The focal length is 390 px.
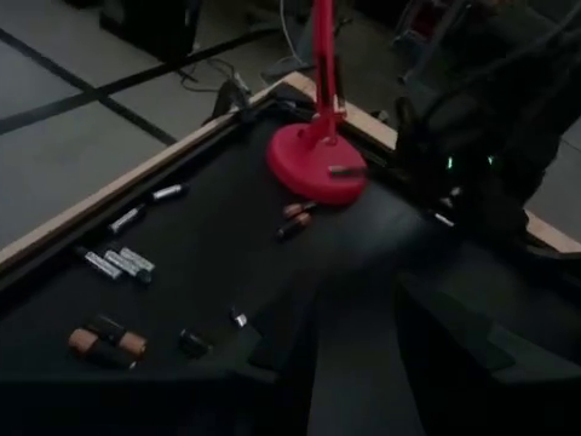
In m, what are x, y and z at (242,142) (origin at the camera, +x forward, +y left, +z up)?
(0.546, 0.065, 0.104)

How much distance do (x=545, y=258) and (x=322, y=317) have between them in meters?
0.402

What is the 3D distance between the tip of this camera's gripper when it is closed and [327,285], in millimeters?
320

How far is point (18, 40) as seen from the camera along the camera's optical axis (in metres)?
1.891

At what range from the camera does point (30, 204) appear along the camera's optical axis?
1317mm

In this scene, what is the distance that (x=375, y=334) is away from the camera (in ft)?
1.309

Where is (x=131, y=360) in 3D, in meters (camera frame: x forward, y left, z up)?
(0.292, 0.116, -0.104)

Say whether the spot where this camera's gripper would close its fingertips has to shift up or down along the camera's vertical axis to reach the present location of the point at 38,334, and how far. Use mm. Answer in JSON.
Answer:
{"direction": "down", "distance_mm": 65}

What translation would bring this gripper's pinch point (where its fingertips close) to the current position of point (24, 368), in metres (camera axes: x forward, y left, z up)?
(0.169, 0.199, -0.083)

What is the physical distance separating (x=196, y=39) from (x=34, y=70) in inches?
38.96

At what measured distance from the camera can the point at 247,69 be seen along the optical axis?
2455 mm

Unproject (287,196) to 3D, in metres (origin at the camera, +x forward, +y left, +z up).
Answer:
(0.499, 0.003, 0.027)

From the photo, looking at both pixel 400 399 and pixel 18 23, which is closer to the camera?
pixel 400 399

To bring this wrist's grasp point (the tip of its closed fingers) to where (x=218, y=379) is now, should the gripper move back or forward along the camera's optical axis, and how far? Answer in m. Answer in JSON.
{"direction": "back", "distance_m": 0.073}

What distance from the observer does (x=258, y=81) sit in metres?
2.390

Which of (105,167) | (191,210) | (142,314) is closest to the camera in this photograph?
(142,314)

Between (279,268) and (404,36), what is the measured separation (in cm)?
386.5

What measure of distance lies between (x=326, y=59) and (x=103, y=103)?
5.240ft

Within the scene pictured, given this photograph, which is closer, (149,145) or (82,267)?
(82,267)

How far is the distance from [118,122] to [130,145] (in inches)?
5.99

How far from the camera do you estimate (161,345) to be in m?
0.319

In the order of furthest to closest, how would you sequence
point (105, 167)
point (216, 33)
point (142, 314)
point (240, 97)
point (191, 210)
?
1. point (216, 33)
2. point (105, 167)
3. point (240, 97)
4. point (191, 210)
5. point (142, 314)

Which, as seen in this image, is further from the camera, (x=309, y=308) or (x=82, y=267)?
(x=82, y=267)

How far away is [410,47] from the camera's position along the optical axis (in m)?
3.726

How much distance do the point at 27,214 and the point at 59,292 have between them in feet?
3.816

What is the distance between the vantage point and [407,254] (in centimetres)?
50.5

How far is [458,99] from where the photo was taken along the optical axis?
1.095 ft
